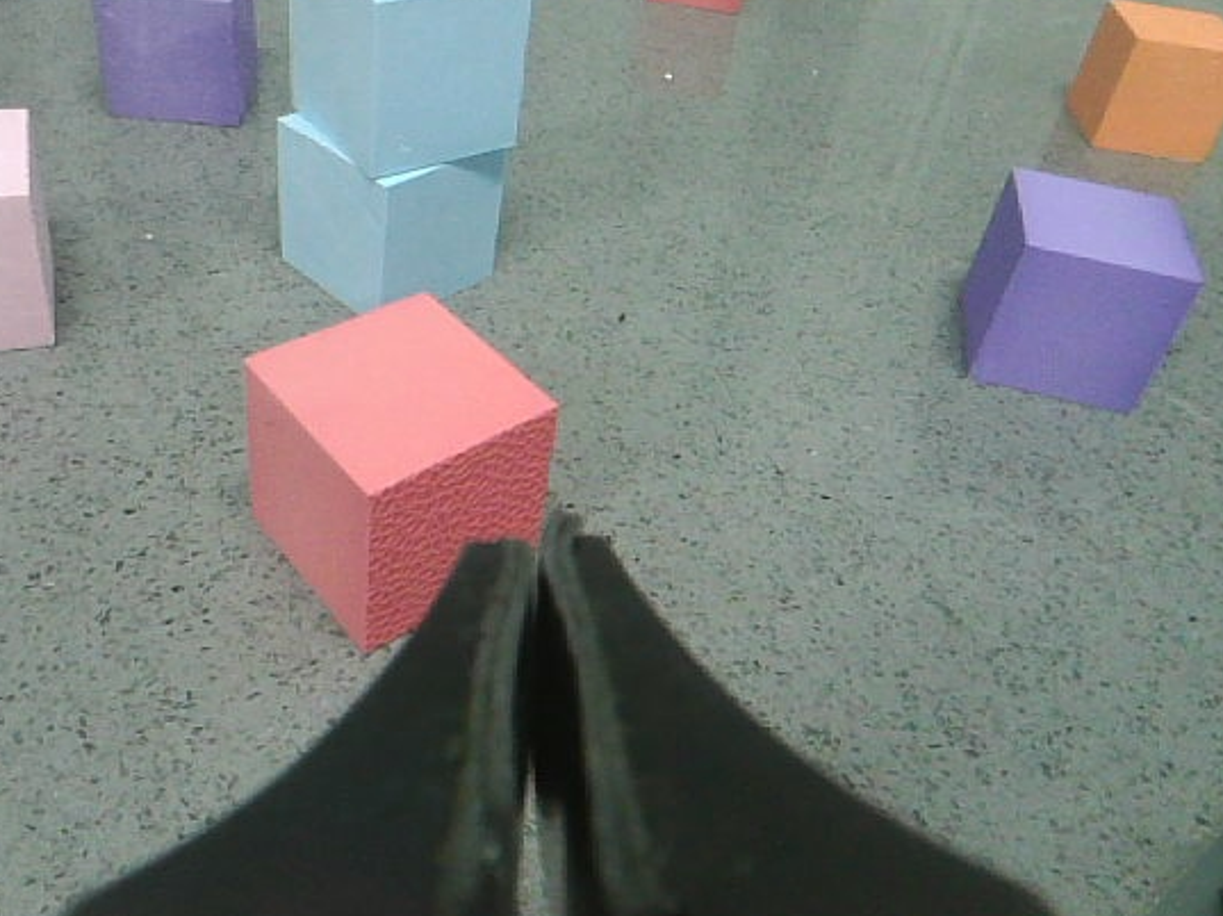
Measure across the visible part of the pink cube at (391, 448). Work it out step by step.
Actual size ~ 8.5 cm
Edge pixels: (270, 537), (508, 365)
Apparent size = sqrt((508 - 270)**2 + (537 - 365)**2) = 294 px
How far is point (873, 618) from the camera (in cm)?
32.8
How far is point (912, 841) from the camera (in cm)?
6.5
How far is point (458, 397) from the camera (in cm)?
29.3
